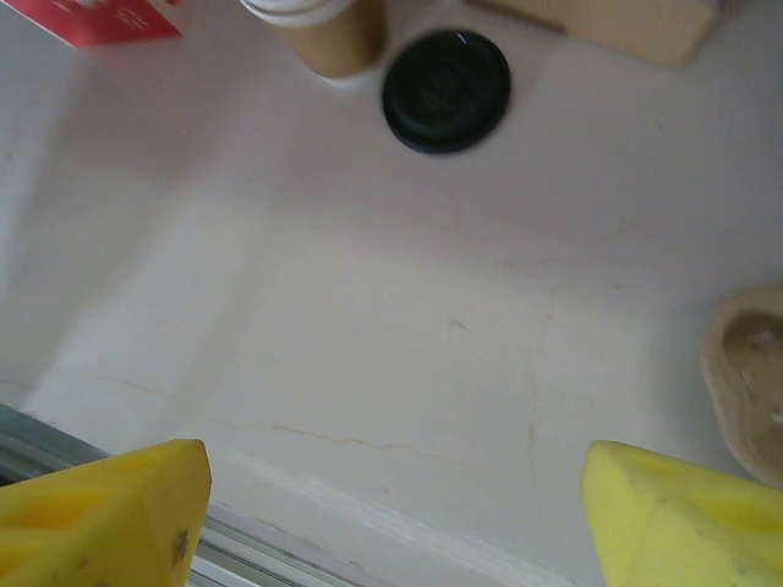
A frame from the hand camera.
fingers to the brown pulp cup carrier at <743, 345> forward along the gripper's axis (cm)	16.5
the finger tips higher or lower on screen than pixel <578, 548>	higher
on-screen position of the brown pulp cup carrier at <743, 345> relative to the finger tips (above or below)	above
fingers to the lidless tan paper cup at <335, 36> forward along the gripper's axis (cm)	25.4
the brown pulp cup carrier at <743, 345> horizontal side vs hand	right
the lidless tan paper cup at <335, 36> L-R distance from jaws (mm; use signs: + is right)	-36
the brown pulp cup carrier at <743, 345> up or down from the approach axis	down
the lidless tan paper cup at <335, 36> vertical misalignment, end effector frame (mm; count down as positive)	-81
